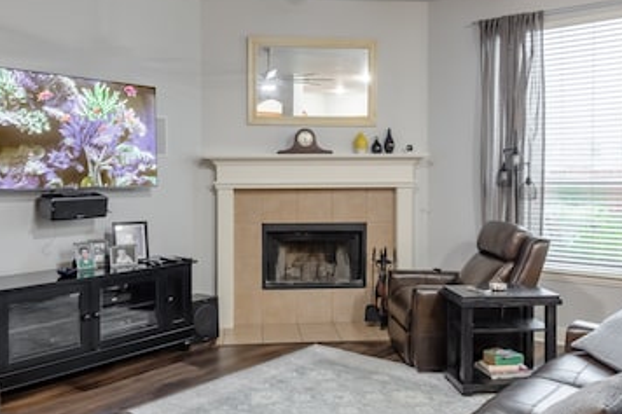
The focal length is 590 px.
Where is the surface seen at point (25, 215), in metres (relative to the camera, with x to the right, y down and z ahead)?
(-1.99, 0.06, 4.11)

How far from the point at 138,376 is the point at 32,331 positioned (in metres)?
0.73

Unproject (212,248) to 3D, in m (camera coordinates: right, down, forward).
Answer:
(-0.90, 0.38, 5.39)

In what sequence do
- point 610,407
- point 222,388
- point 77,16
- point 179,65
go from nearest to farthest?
point 610,407, point 222,388, point 77,16, point 179,65

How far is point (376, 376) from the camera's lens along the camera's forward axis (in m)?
3.90

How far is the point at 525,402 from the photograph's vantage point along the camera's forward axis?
2367 millimetres

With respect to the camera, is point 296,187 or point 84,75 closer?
point 84,75

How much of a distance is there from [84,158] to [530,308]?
10.8 feet

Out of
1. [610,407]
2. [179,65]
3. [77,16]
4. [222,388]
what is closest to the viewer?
[610,407]

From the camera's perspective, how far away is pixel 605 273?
15.2 ft

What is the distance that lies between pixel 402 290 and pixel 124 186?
2.28 metres

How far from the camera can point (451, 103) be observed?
5.36 meters

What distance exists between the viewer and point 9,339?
142 inches

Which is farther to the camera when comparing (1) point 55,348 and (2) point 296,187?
(2) point 296,187

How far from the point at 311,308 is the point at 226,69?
2.31m

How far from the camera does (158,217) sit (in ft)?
16.4

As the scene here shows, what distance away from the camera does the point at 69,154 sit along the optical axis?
13.8 ft

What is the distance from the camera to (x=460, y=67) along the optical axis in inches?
208

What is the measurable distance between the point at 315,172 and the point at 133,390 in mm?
2439

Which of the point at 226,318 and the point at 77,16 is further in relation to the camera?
the point at 226,318

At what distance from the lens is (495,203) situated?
5.07 metres

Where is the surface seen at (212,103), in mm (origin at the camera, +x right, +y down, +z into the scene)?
(-900, -941, 5330)

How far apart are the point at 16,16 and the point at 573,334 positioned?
13.4 feet
